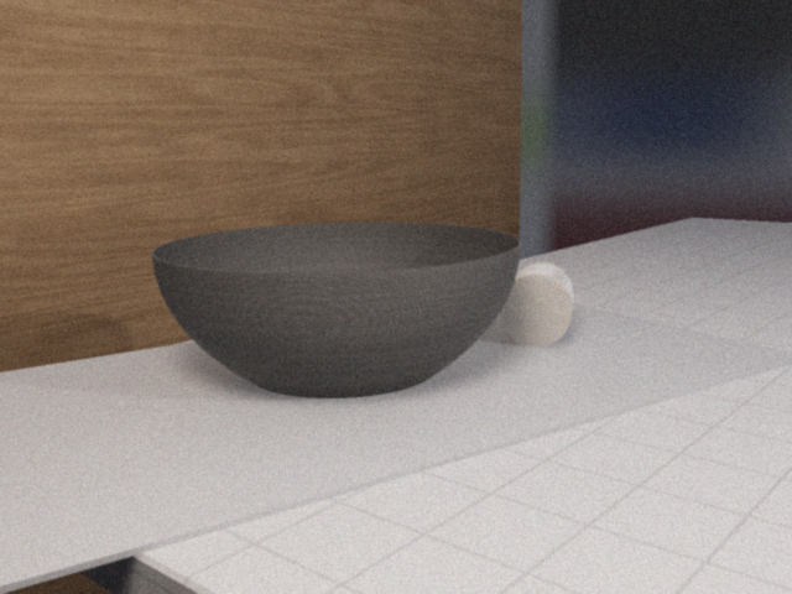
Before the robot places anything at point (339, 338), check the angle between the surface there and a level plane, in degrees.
63

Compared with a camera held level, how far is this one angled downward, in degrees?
12

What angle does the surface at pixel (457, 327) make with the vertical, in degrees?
29

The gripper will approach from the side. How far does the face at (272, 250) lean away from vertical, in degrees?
12

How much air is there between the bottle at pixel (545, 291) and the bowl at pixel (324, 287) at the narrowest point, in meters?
0.020

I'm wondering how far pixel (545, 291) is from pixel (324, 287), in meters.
0.218

